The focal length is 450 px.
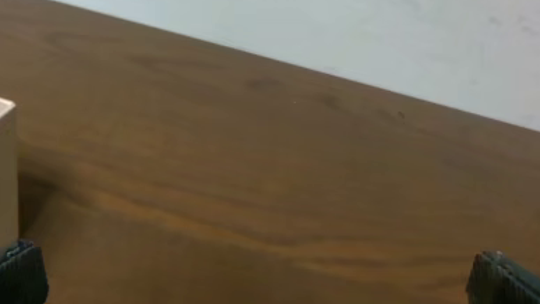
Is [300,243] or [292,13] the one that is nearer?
[300,243]

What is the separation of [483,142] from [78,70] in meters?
0.484

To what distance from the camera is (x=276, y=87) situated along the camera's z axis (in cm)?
54.6

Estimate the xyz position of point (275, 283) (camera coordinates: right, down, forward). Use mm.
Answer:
(3, 87, 311)

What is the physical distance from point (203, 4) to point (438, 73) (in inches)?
12.91

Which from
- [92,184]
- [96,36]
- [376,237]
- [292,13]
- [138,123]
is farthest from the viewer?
[292,13]

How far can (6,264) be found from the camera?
0.268ft

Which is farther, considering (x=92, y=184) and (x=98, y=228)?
(x=92, y=184)

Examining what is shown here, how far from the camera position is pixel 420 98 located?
0.634 m

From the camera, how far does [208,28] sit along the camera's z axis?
58.7cm

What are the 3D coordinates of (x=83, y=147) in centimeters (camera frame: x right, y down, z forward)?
(-15.3, -0.4, 36.6)

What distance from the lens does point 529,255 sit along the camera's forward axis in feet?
1.358

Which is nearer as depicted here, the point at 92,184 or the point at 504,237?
the point at 92,184

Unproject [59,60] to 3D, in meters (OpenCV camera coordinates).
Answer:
(-0.221, -0.096, 0.459)

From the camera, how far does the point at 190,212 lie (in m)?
0.340

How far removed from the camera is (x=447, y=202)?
1.460 feet

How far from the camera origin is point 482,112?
25.34 inches

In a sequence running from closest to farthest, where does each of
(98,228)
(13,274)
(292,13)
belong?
(13,274) < (98,228) < (292,13)

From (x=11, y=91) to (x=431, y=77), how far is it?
1.658ft

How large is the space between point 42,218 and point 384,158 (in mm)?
329

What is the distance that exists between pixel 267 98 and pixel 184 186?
18.9cm

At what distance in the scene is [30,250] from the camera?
0.090m

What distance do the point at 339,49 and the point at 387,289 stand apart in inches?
13.90
